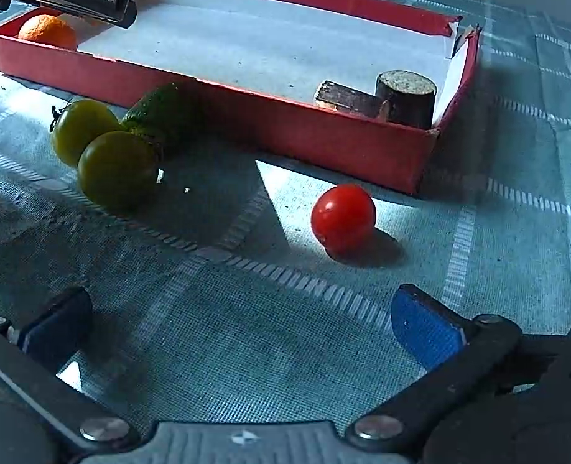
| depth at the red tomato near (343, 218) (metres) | 0.176 |
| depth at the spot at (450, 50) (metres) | 0.328 |
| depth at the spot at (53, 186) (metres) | 0.198 |
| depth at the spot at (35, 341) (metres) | 0.092 |
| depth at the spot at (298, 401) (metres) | 0.131 |
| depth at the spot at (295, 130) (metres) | 0.214 |
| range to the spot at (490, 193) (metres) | 0.218 |
